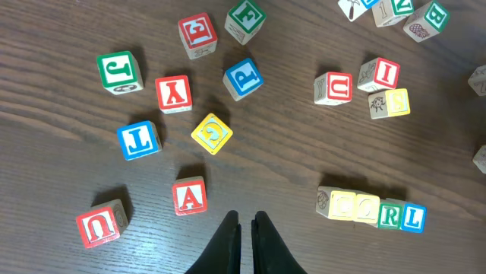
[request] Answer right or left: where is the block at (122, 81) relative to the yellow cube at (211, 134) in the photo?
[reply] left
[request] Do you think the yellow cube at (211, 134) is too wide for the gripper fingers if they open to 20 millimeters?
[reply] Yes.
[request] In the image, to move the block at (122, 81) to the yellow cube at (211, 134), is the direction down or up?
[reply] down
